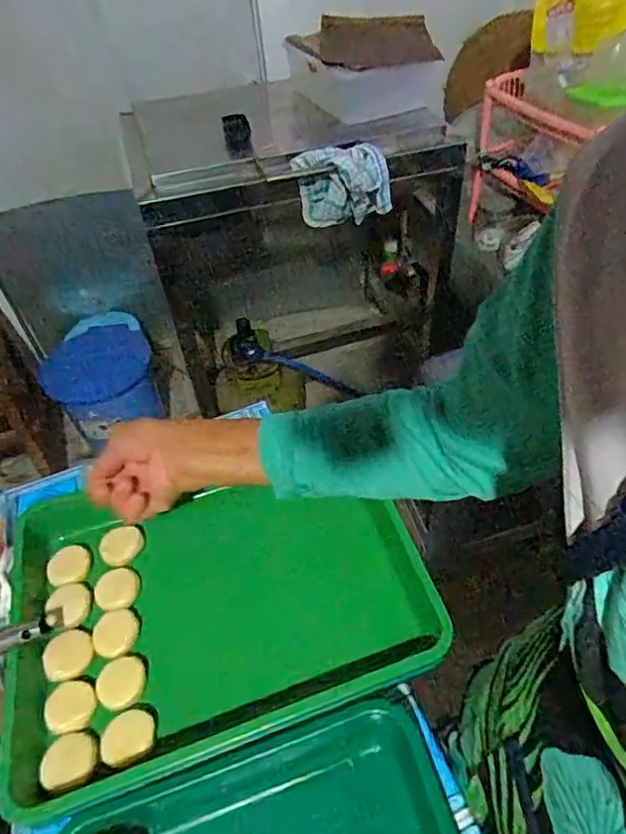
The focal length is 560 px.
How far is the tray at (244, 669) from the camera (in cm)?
51.6
